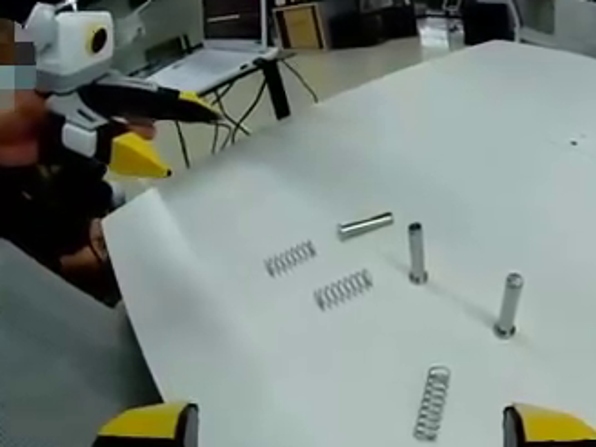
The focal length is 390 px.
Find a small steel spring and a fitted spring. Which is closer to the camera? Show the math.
Small steel spring: at (429, 417), depth ≈ 23.6 cm
Fitted spring: at (357, 282), depth ≈ 34.8 cm
Depths: 23.6 < 34.8
Closer: small steel spring
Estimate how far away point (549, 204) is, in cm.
38.2
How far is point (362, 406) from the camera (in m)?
0.253
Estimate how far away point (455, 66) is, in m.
0.841
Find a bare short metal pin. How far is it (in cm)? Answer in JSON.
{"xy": [506, 322], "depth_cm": 26.6}
